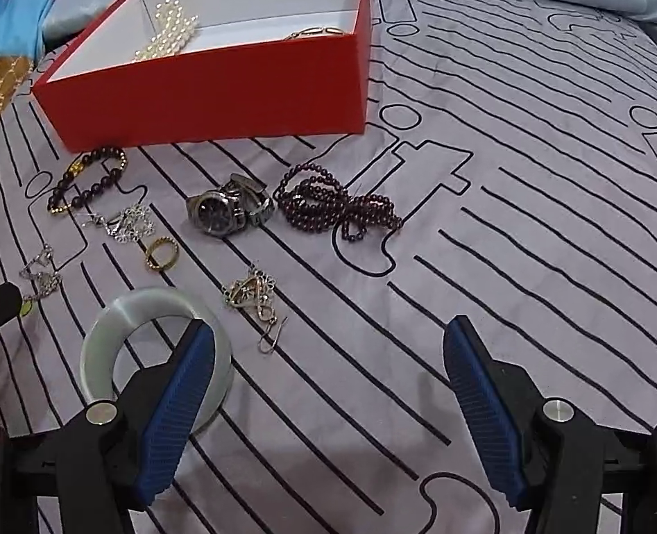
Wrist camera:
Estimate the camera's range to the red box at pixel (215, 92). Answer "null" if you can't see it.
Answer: The scene depth at the red box at pixel (215, 92) is 22.7 centimetres.
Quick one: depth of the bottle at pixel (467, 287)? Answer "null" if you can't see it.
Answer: null
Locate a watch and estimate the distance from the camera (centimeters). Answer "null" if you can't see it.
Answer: (225, 207), 21.1 centimetres
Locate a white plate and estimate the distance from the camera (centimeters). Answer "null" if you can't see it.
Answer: null
